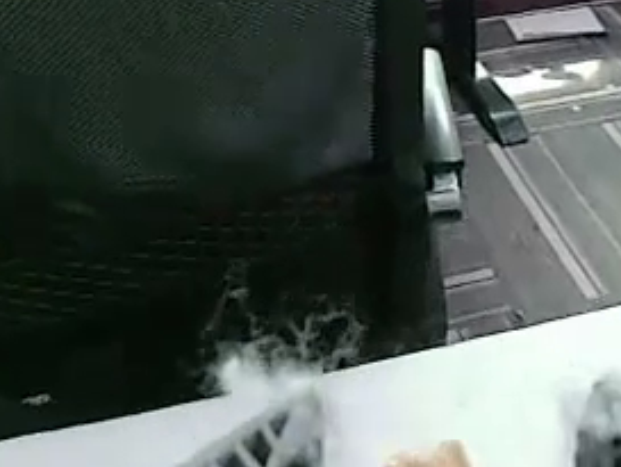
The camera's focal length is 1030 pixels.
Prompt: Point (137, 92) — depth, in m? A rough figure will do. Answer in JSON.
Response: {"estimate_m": 0.69}

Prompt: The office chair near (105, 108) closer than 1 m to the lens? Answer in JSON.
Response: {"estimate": true}

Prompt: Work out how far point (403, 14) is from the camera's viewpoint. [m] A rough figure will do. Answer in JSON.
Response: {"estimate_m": 0.65}

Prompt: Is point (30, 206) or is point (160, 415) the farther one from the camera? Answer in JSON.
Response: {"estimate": "point (30, 206)"}

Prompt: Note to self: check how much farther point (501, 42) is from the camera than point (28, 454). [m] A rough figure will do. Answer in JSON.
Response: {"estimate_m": 1.51}

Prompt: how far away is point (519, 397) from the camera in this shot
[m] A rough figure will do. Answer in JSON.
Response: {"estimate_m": 0.48}

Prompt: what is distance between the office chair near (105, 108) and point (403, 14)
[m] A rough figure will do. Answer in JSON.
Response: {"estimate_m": 0.21}

